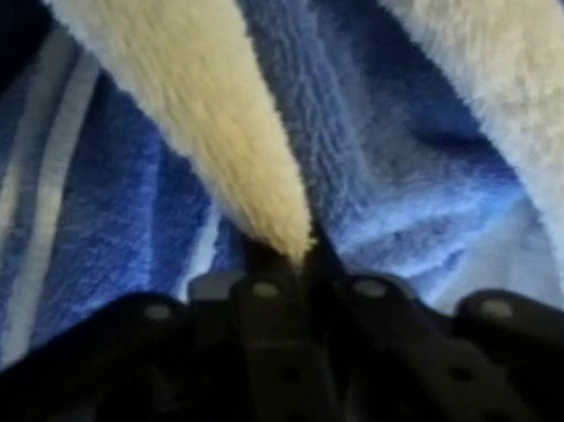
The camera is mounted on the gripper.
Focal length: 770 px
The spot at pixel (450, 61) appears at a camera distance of 15.8 centimeters.
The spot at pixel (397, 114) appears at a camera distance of 17.0 centimeters.
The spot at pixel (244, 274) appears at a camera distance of 14.0 centimeters.
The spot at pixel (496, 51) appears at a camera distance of 15.8 centimeters.
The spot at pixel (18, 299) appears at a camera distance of 19.5 centimeters.
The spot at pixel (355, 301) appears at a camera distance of 13.0 centimeters.
